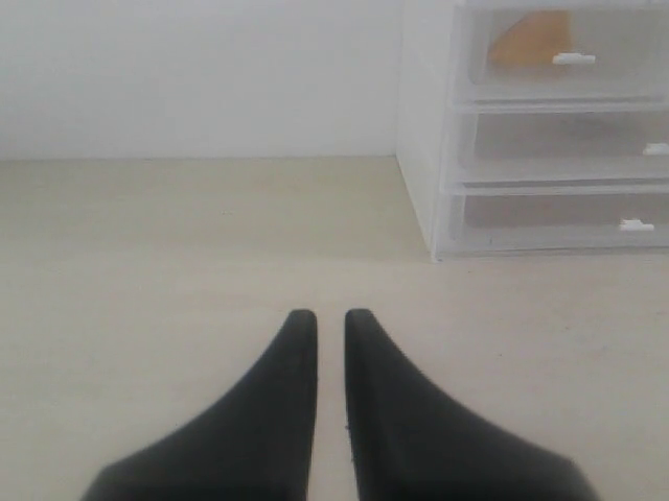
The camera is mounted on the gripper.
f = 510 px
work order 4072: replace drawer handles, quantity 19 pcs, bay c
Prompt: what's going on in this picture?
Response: two dark gripper fingers reach over a bare pale surface, with a translucent set of drawers at the upper right that has something orange in its top visible drawer.

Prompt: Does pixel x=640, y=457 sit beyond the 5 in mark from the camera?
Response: Yes

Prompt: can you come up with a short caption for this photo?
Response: gripper facing a small drawer unit

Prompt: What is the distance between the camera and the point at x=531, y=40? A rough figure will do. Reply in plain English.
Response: Around 15 in.

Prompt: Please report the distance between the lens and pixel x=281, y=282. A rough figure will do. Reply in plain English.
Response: Maybe 18 in.

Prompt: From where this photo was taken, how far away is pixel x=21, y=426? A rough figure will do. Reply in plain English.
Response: It's about 13 in away.

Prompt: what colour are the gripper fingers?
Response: dark grey, almost black

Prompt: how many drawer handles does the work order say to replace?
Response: 19 pcs

